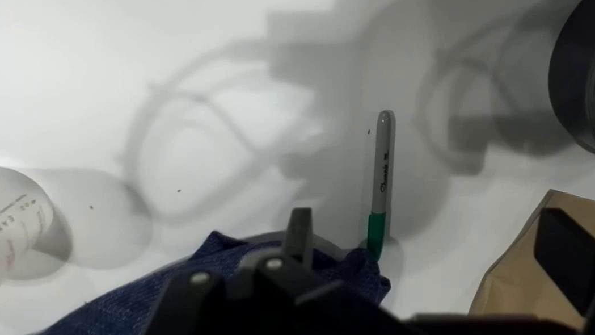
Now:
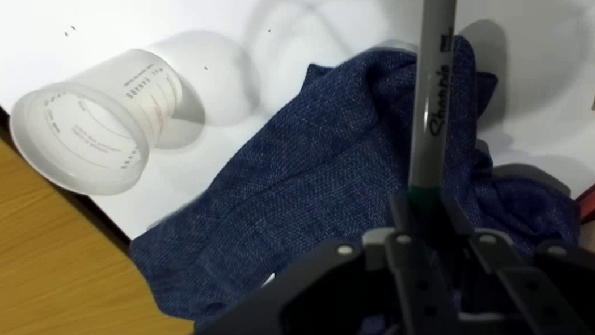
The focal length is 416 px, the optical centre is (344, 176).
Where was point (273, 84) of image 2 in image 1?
[166, 239]
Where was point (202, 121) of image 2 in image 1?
[65, 258]
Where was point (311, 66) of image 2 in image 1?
[213, 233]
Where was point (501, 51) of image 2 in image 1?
[398, 261]
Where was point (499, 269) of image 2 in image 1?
on the gripper
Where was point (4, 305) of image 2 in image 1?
out of view
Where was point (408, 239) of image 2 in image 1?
on the gripper
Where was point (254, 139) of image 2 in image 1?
[124, 292]
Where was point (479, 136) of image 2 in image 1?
hidden
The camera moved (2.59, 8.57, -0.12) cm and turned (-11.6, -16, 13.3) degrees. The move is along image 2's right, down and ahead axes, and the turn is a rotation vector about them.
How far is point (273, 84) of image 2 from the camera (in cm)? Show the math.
In image 1: (166, 239)
Lens distortion: small
Corrected for the turn = (166, 239) rotated by (11.6, 16, -13.3) degrees = (301, 176)
Shift in y = 176 - 84 = 92 px
Pixels from centre = 176 - 176 = 0 px
Depth = (focal length * move down - pixels from centre * move ahead) / shift = (416 * 8.57 - 0 * (-0.12)) / 92 = (3565.12 - 0) / 92 = 3565.12 / 92 = 38.8 cm
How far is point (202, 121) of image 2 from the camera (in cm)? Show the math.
In image 1: (65, 258)
Lens distortion: small
Corrected for the turn = (65, 258) rotated by (11.6, 16, -13.3) degrees = (227, 209)
Shift in y = 209 - 121 = 88 px
Pixels from centre = 209 - 176 = 33 px
Depth = (focal length * move down - pixels from centre * move ahead) / shift = (416 * 8.57 - 33 * (-0.12)) / 88 = (3565.12 - (-3.96)) / 88 = 3569.08 / 88 = 40.6 cm
